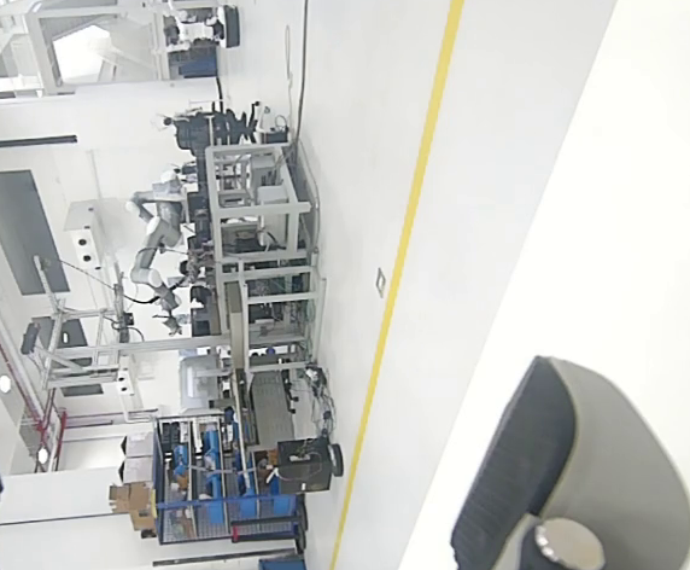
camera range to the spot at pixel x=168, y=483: 521.2 centimeters
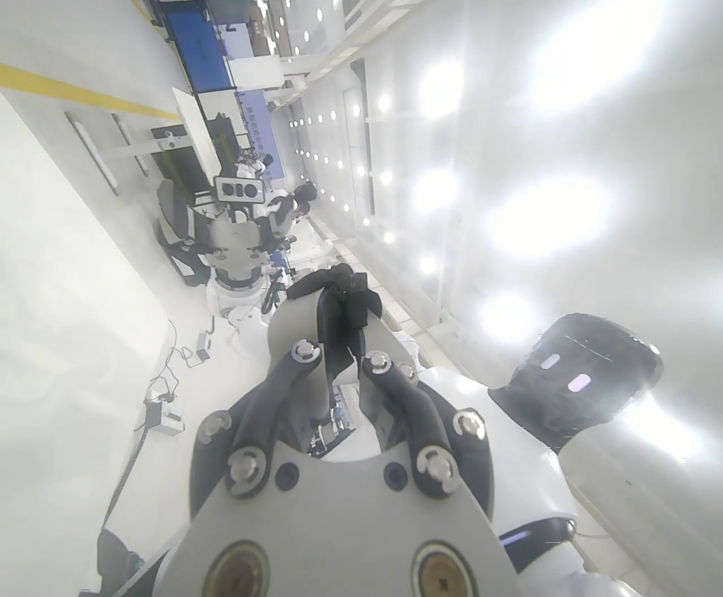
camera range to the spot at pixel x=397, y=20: 450.3 centimeters
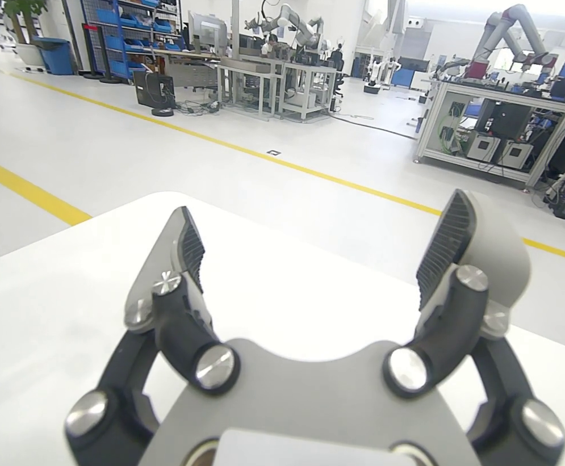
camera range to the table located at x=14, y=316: 36.1 centimeters
